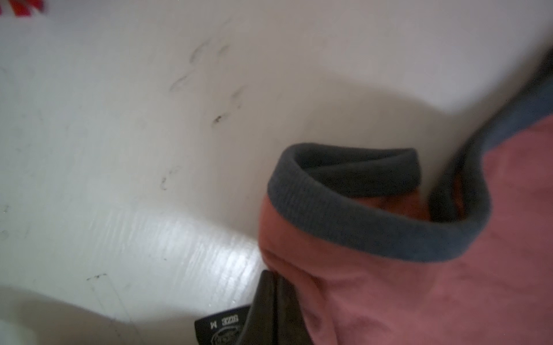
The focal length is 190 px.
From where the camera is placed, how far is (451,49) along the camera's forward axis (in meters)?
0.095

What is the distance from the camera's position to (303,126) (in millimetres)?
100

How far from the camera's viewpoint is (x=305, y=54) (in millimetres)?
93

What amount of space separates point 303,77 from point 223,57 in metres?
0.039

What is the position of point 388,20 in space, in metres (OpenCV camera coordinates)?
(0.054, -0.067, 0.092)

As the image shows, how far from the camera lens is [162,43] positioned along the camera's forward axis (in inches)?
3.51

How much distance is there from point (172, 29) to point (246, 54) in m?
0.035

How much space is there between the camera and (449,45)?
9.5 centimetres

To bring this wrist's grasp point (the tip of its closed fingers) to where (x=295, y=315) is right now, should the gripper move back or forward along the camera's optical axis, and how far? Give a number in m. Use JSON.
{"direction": "back", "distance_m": 0.028}

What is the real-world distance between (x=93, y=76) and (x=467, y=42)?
18.0 cm

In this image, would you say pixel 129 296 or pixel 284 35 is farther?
pixel 129 296

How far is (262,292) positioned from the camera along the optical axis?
77 mm

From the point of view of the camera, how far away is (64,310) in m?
0.114

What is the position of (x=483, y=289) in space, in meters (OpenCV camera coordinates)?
(0.115, 0.061, 0.107)

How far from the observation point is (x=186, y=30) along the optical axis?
0.089 m

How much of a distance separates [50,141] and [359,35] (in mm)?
157

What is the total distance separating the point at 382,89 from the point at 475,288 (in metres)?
0.115

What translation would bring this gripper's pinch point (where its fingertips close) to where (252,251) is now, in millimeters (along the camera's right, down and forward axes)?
(-12, -7, 18)

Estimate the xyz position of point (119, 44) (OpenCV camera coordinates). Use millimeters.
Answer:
(-71, -54, 88)

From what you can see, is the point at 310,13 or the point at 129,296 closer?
the point at 310,13

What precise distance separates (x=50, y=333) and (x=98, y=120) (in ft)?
0.416

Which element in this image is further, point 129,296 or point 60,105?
point 129,296

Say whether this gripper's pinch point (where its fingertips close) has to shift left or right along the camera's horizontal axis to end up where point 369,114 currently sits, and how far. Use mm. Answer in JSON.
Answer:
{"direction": "right", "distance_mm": 49}

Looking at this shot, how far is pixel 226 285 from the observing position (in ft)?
0.381

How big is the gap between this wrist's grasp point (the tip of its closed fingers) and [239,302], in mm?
40
